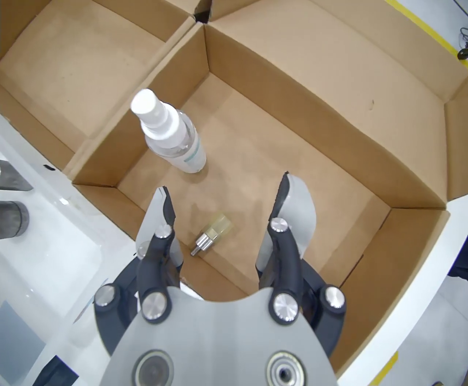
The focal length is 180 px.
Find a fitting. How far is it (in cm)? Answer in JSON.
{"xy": [213, 234], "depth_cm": 20.6}
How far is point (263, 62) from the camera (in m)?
0.169
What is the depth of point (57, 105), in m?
0.238
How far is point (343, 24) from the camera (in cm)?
23.5
